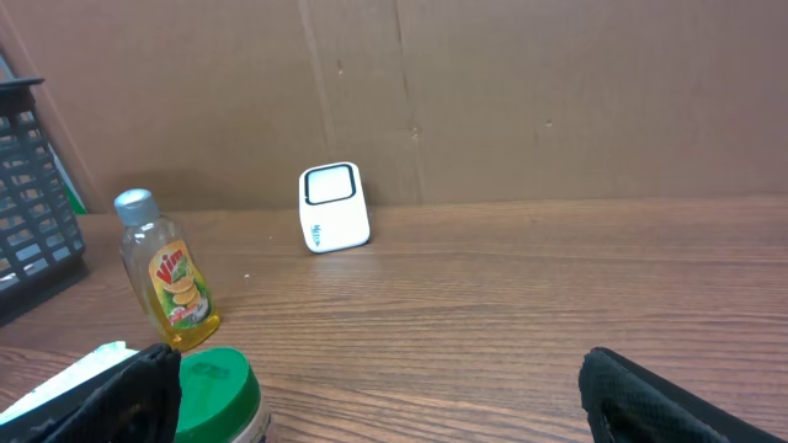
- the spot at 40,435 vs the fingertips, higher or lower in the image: Lower
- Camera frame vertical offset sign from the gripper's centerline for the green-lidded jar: Down
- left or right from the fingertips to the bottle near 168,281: Left
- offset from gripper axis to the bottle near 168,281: Left: 21.4 centimetres and down: 14.0 centimetres
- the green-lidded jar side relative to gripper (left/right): Left
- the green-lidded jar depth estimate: 22.6 centimetres
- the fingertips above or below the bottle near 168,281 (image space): Below
